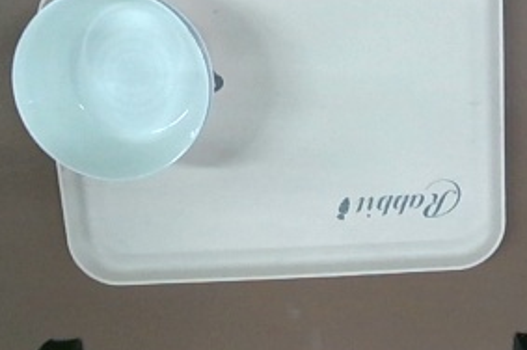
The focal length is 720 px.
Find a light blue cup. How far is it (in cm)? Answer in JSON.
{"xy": [112, 77], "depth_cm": 47.7}
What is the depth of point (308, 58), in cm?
49.0
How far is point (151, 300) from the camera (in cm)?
52.7
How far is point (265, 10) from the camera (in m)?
0.484
